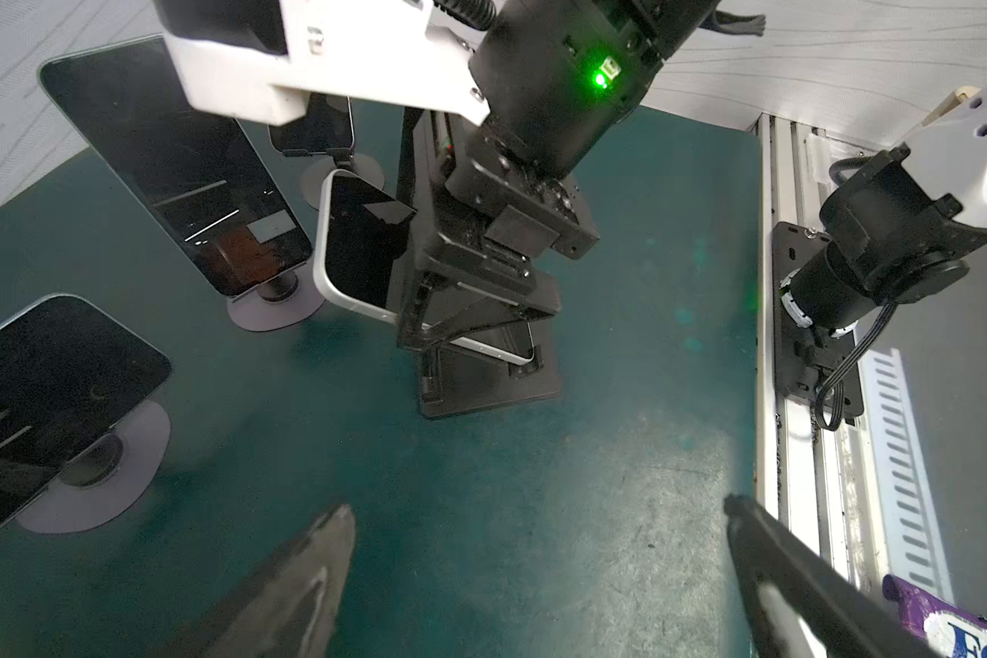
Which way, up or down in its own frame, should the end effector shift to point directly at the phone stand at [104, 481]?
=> Move the gripper down.
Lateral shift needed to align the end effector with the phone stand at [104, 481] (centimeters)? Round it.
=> 29 centimeters to the left.
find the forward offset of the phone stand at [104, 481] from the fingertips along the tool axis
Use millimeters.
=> About 123 millimeters along the axis.
